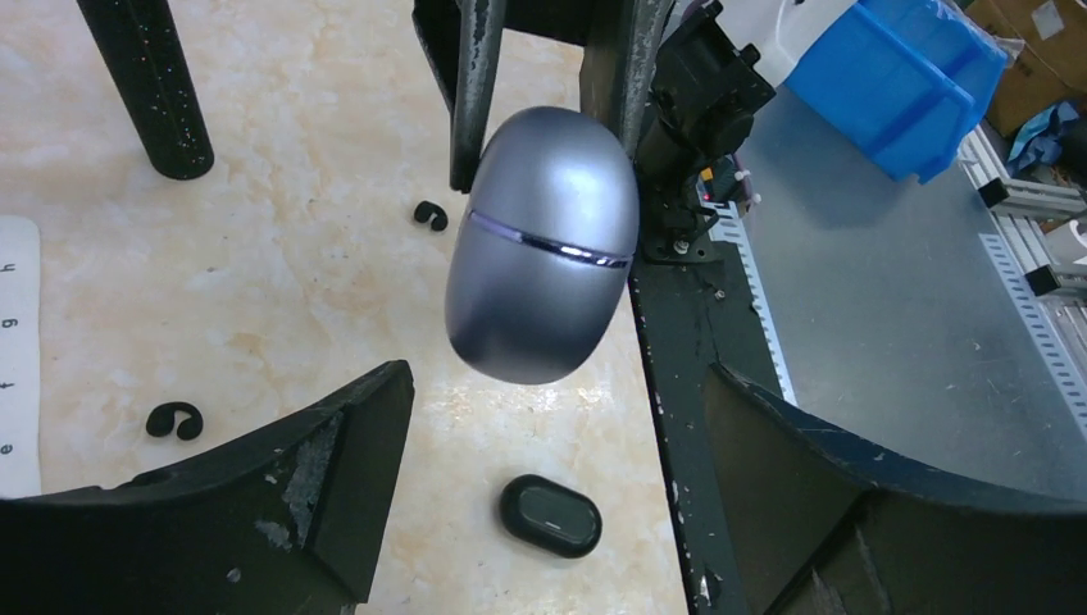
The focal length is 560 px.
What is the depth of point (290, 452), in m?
0.09
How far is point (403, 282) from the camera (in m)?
0.40
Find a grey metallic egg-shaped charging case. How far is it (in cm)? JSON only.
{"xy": [549, 224], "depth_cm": 7.6}
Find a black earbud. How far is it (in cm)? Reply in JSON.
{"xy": [160, 422], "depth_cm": 30.5}
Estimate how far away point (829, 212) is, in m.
0.58
